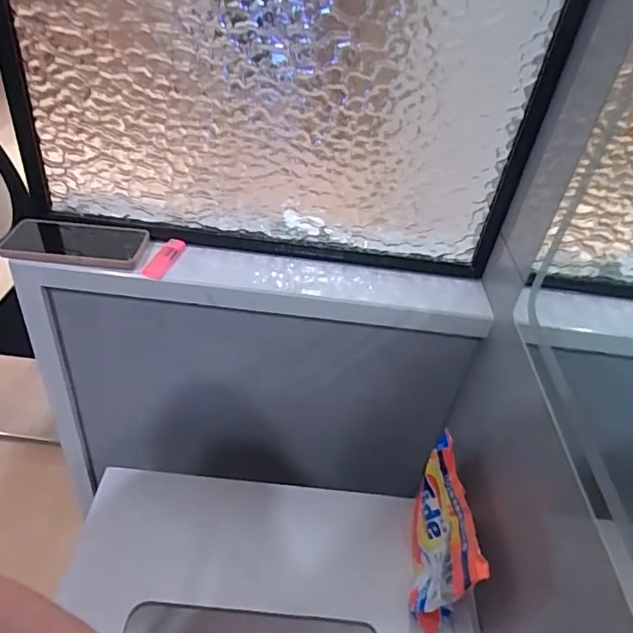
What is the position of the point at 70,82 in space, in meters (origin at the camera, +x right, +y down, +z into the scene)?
(-0.271, -0.259, 0.581)

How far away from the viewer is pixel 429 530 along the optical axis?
667mm

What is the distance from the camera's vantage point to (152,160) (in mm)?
633

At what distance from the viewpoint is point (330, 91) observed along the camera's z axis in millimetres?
575

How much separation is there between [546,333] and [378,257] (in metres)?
0.237

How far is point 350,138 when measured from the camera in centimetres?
61.7

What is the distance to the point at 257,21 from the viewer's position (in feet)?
1.769

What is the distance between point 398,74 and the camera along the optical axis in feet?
1.867

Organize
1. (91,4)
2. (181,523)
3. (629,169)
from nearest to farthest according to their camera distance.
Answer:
1. (91,4)
2. (629,169)
3. (181,523)

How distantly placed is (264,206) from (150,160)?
0.146 metres

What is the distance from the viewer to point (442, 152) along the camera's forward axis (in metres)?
0.624

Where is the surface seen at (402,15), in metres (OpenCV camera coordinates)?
(0.087, -0.302, 0.528)

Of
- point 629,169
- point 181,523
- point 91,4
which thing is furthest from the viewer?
point 181,523

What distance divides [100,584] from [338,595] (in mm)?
294

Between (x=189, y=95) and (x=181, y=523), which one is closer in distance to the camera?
(x=189, y=95)

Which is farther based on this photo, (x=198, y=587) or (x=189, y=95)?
(x=198, y=587)

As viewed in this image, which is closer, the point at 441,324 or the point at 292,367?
the point at 441,324

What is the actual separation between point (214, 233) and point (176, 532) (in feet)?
1.317

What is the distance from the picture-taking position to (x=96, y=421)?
798 mm

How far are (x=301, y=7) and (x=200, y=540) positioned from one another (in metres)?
0.648

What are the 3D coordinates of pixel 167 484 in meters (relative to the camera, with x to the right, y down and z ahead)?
(-0.211, 0.239, 0.748)

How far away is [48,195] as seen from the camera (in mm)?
681

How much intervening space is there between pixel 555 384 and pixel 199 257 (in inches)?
20.08
